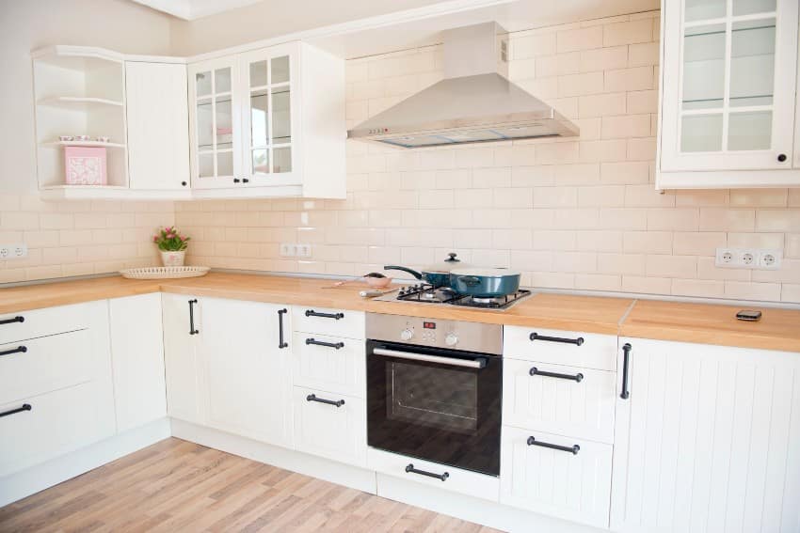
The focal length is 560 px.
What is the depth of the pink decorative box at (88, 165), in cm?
324.6
